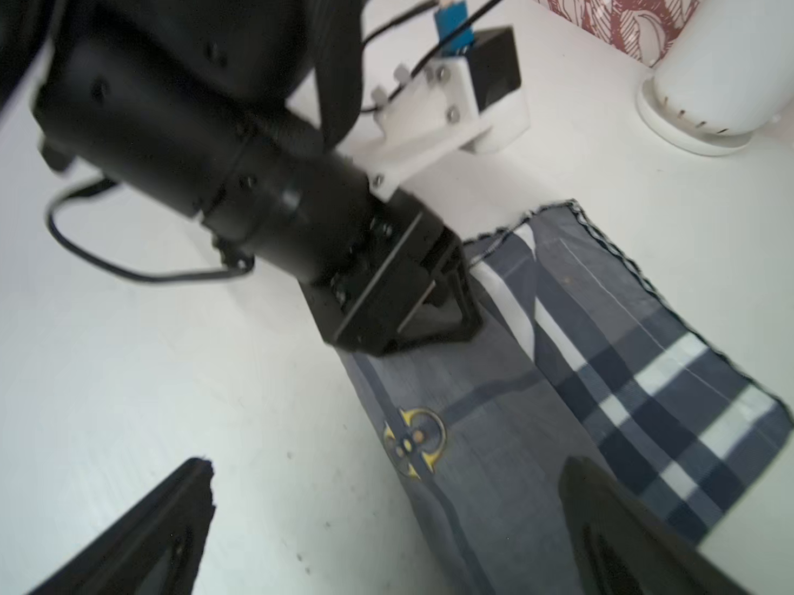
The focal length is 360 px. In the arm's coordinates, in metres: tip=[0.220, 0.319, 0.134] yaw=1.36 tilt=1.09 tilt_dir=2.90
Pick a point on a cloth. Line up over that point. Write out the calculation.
Cloth: pixel (586, 373)
Where the gripper would land: (368, 513)
Offset right in the image ≈ 0.143 m
Offset up in the image ≈ 0.077 m
Image right, in the arm's axes = (cos(yaw), sin(yaw)) = (cos(1.36), sin(1.36)) = (0.209, 0.978)
Image up, in the arm's axes = (-sin(yaw), cos(yaw)) = (-0.978, 0.209)
Move = offset right × image right + offset up × image up = 0.143 × (0.209, 0.978) + 0.077 × (-0.978, 0.209) = (-0.045, 0.156) m
Target = tip + move = (0.220, 0.319) + (-0.045, 0.156) = (0.175, 0.475) m
Distance to move = √((-0.045)² + 0.156²) = 0.162 m
Lined up before moving (within 0.02 m)? 0.162 ≥ 0.02, so no
